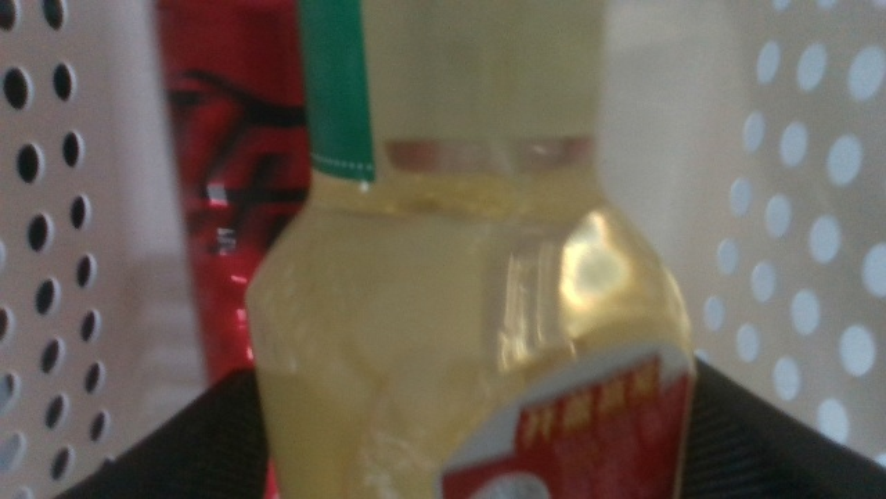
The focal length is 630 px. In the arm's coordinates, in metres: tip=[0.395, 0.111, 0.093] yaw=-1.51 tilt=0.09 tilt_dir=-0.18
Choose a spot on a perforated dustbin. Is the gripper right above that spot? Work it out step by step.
Perforated dustbin: pixel (817, 182)
Where the gripper would land: (463, 413)
Offset right in the picture ≈ 0.110 m
Offset up in the picture ≈ 0.027 m
Picture right, in the arm's axes = (cos(yaw), sin(yaw)) = (cos(-1.51), sin(-1.51)) = (0.061, -0.998)
Picture up, in the arm's axes = (-sin(yaw), cos(yaw)) = (0.998, 0.061)
Move = offset right × picture right + offset up × picture up = 0.110 × (0.061, -0.998) + 0.027 × (0.998, 0.061) = (0.034, -0.108) m
Target = tip + move = (0.395, 0.111) + (0.034, -0.108) = (0.429, 0.003) m
Distance to move = √(0.034² + (-0.108)²) = 0.113 m
Lined up (within 0.02 m)? 0.113 ≥ 0.02, so no
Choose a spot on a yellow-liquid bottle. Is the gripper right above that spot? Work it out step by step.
Yellow-liquid bottle: pixel (471, 279)
Where the gripper would land: (463, 413)
Offset right in the picture ≈ 0.004 m
Offset up in the picture ≈ 0.013 m
Picture right, in the arm's axes = (cos(yaw), sin(yaw)) = (cos(-1.51), sin(-1.51)) = (0.061, -0.998)
Picture up, in the arm's axes = (-sin(yaw), cos(yaw)) = (0.998, 0.061)
Move = offset right × picture right + offset up × picture up = 0.004 × (0.061, -0.998) + 0.013 × (0.998, 0.061) = (0.013, -0.003) m
Target = tip + move = (0.395, 0.111) + (0.013, -0.003) = (0.408, 0.108) m
Distance to move = √(0.013² + (-0.003)²) = 0.013 m
Lined up (within 0.02 m)? 0.013 < 0.02, so yes
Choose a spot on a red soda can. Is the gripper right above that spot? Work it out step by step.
Red soda can: pixel (229, 167)
Where the gripper would land: (463, 413)
Offset right in the picture ≈ -0.068 m
Offset up in the picture ≈ 0.036 m
Picture right, in the arm's axes = (cos(yaw), sin(yaw)) = (cos(-1.51), sin(-1.51)) = (0.061, -0.998)
Picture up, in the arm's axes = (-sin(yaw), cos(yaw)) = (0.998, 0.061)
Move = offset right × picture right + offset up × picture up = -0.068 × (0.061, -0.998) + 0.036 × (0.998, 0.061) = (0.032, 0.070) m
Target = tip + move = (0.395, 0.111) + (0.032, 0.070) = (0.427, 0.181) m
Distance to move = √(0.032² + 0.070²) = 0.077 m
Lined up (within 0.02 m)? 0.077 ≥ 0.02, so no
